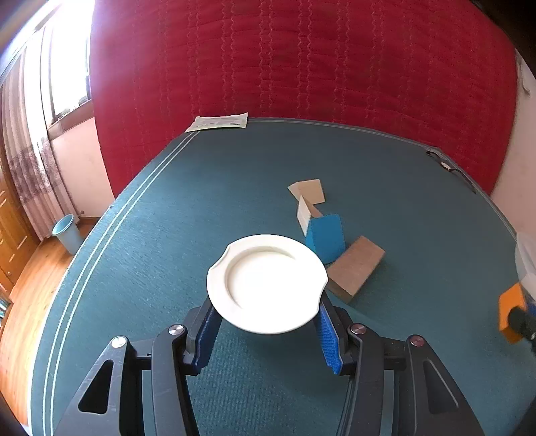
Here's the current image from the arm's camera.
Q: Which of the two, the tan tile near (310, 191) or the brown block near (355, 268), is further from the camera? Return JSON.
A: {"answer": "tan tile"}
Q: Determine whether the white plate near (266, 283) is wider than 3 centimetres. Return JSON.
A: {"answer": true}
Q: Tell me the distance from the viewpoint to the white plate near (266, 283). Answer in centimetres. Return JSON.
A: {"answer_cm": 11.3}
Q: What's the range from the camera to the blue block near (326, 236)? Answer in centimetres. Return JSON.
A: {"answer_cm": 16.6}
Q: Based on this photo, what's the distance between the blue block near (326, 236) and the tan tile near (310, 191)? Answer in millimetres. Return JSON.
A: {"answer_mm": 75}
